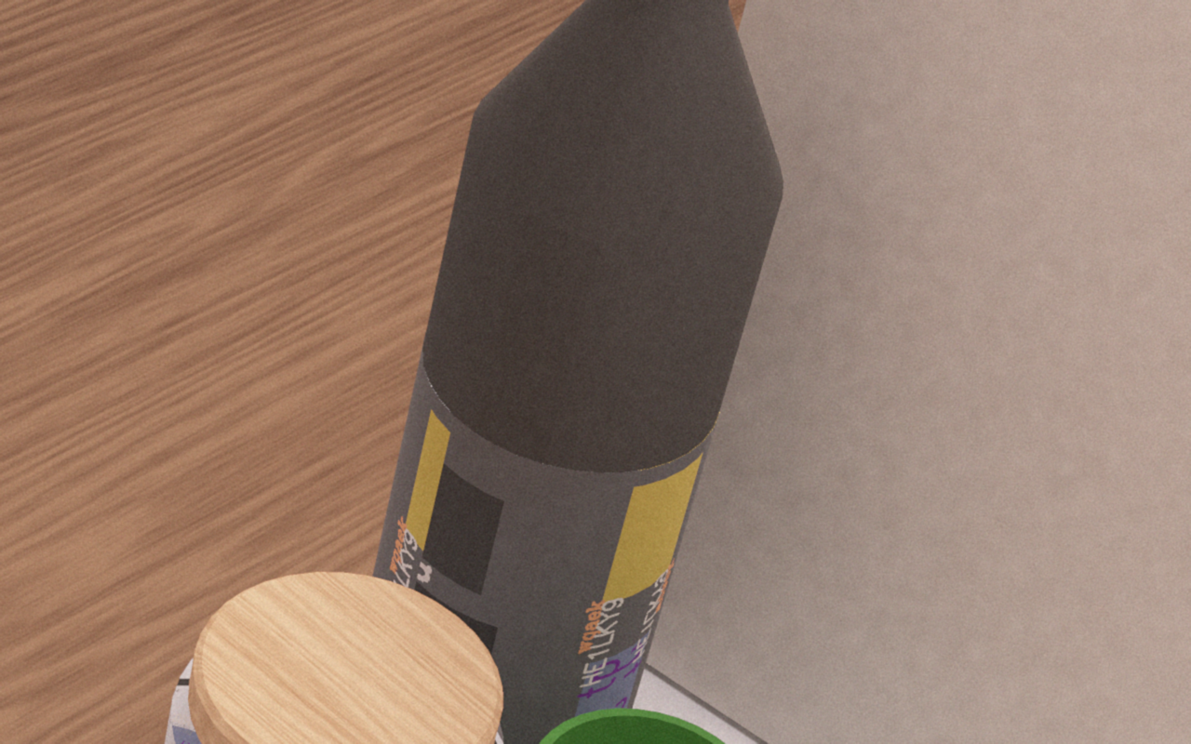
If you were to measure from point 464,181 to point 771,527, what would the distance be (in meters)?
0.19

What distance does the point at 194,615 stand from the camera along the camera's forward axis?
2.14 metres

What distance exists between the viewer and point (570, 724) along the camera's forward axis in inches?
36.54

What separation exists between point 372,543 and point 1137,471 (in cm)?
134.9

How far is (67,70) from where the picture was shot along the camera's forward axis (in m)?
2.60

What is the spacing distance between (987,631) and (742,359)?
0.11 metres

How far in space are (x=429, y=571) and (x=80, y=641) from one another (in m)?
1.20

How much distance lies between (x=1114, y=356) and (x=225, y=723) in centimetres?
27.2

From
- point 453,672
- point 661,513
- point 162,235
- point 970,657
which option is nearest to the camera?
point 453,672

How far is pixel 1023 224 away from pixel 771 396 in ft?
0.38

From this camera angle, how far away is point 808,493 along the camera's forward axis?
3.281 feet

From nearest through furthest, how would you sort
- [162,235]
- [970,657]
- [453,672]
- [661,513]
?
[453,672]
[661,513]
[970,657]
[162,235]

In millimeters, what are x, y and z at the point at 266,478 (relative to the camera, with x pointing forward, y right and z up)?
(2263, -230, -74)

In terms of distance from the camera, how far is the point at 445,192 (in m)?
2.58

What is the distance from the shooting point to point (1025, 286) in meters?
0.92

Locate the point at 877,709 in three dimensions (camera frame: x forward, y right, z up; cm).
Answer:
(102.0, 8.9, -10.6)

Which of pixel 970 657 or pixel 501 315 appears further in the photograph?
pixel 970 657

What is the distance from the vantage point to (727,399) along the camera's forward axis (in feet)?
3.29

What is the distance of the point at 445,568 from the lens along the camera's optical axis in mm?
938

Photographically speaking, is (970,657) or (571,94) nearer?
(571,94)

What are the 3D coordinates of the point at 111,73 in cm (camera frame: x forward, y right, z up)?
(261.1, -39.0, 24.0)

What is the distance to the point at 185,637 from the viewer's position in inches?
83.60

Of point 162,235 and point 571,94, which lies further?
point 162,235
